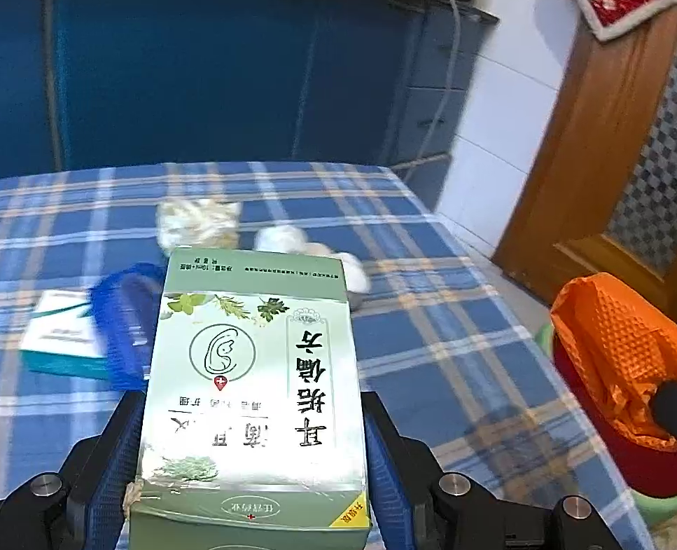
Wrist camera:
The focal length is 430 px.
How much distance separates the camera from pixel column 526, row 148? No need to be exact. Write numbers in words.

one hundred twenty-eight centimetres

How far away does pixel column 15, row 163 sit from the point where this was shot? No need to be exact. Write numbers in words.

forty-five centimetres

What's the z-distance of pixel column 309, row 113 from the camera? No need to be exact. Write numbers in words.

eighty-four centimetres

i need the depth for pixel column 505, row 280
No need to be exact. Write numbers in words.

one hundred forty-three centimetres

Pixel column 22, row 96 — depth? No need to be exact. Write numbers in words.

forty-one centimetres

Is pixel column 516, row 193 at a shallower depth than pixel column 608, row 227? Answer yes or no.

no

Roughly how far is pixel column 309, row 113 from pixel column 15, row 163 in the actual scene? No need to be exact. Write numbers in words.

fifty-seven centimetres

